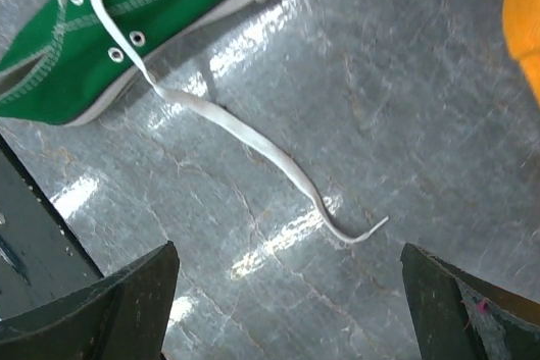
Operator: Robot, how far forward along the approach axis is the shoe at (92, 46) from your fingertips?
Robot: Close to 5.4in.
Operator: Relative to my fingertips, how far to the side is the shoe at (92, 46)?
Robot: About 4.5in left.
